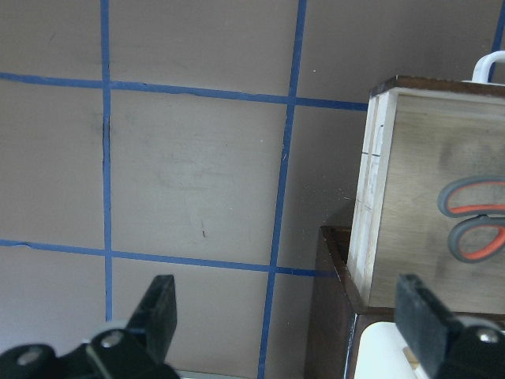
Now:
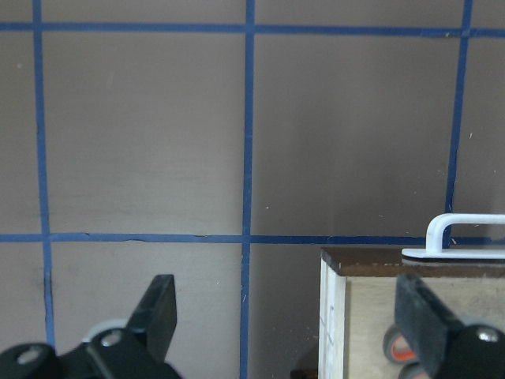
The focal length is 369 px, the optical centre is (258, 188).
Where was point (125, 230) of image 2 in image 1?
[180, 82]
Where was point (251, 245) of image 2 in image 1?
[295, 106]
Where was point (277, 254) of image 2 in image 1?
[319, 117]
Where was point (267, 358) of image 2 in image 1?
[300, 214]
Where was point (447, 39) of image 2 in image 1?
out of view
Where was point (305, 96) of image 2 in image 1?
out of view
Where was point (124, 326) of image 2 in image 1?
on the gripper
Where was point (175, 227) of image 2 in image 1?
[226, 83]
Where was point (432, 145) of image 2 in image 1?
[479, 19]
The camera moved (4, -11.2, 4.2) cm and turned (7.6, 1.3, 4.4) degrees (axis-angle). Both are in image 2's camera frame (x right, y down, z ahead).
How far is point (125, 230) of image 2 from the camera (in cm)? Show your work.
Match in image 1: (180, 82)
Lens distortion: small
Corrected for the turn = (180, 82) rotated by (-7.6, -1.3, -4.4) degrees = (168, 139)
Shift in y = 139 − 230 = -91 px
Pixels from centre = 139 − 188 = -49 px
Depth = (focal length × move down − pixels from centre × move ahead) ÷ shift = (369 × (-11.2) − (-49) × 4.2) ÷ (-91) = (-4132.8 − (-205.8)) ÷ (-91) = -3927 ÷ (-91) = 43.2 cm
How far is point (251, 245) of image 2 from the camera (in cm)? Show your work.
Match in image 1: (295, 106)
Lens distortion: small
Corrected for the turn = (295, 106) rotated by (-7.6, -1.3, -4.4) degrees = (281, 154)
Shift in y = 154 − 245 = -91 px
Pixels from centre = 154 − 188 = -34 px
Depth = (focal length × move down − pixels from centre × move ahead) ÷ shift = (369 × (-11.2) − (-34) × 4.2) ÷ (-91) = (-4132.8 − (-142.8)) ÷ (-91) = -3990 ÷ (-91) = 43.8 cm
